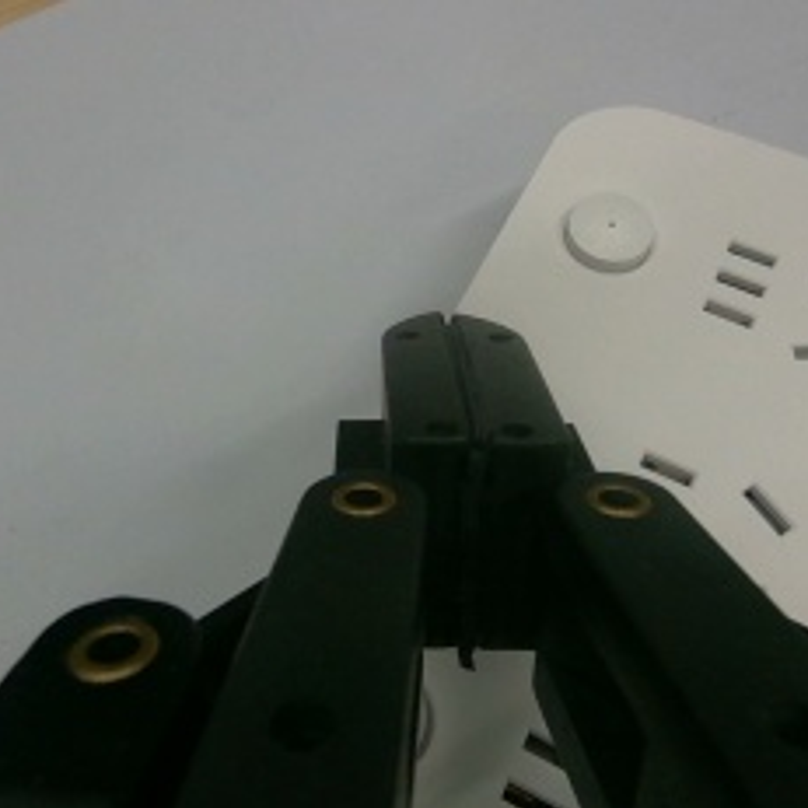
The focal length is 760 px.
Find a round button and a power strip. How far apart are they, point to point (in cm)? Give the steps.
Round button: pixel (610, 225), depth ≈ 12.8 cm
Power strip: pixel (711, 274), depth ≈ 12.5 cm
Difference in the image plane ≈ 1.8 cm
Depth difference = 12.8 - 12.5 = 0.3 cm
Straight-line distance = √(difference in the image plane² + depth difference²) = √(1.8² + 0.3²) = 1.8 cm
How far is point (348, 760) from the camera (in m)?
0.049
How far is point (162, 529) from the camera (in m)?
0.139
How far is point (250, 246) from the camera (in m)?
0.167
